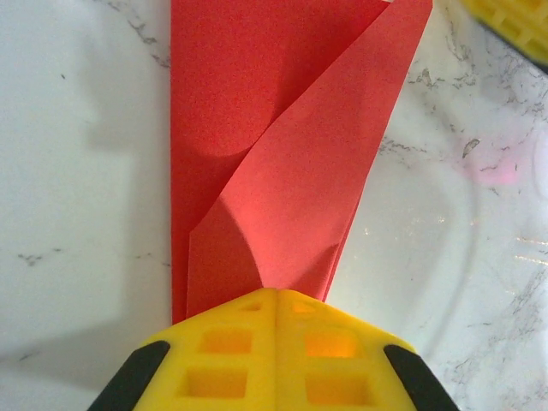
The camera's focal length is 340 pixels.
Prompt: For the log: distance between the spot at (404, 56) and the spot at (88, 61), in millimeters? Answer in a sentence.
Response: In the real scene, the spot at (404, 56) and the spot at (88, 61) are separated by 95 mm, point to point.

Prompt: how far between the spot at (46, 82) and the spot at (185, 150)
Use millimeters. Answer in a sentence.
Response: The direct distance between the spot at (46, 82) and the spot at (185, 150) works out to 28 mm.

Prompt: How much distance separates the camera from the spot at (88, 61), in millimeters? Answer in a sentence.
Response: Looking through the camera, the spot at (88, 61) is about 63 mm away.

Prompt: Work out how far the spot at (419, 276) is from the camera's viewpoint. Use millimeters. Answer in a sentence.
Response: The spot at (419, 276) is at a depth of 134 mm.

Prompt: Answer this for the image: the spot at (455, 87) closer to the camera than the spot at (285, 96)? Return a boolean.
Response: false

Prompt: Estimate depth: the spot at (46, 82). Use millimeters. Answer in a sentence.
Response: The spot at (46, 82) is at a depth of 60 mm.

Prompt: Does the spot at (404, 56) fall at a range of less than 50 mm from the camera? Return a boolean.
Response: false

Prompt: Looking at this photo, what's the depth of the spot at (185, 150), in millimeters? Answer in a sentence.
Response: The camera is separated from the spot at (185, 150) by 74 mm.

